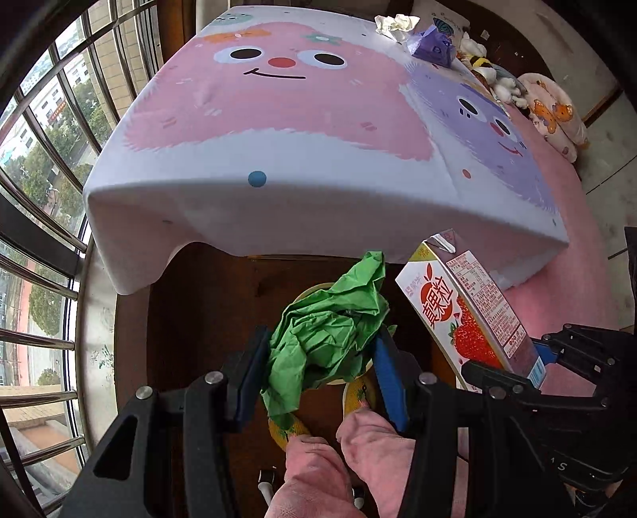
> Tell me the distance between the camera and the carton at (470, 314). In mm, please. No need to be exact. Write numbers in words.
one hundred twenty-seven millimetres
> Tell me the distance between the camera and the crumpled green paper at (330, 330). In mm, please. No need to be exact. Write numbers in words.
one hundred one millimetres
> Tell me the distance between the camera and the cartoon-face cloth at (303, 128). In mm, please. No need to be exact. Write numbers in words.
one hundred eighty-two millimetres
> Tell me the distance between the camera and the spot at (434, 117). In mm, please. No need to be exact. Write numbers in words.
two hundred thirty-eight millimetres
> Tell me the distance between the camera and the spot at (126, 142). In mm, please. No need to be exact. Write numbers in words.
one hundred forty-six millimetres
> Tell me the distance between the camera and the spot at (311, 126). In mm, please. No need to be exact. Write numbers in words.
one hundred eighty-five millimetres
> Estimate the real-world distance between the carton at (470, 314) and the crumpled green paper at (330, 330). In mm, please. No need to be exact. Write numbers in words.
ninety-two millimetres
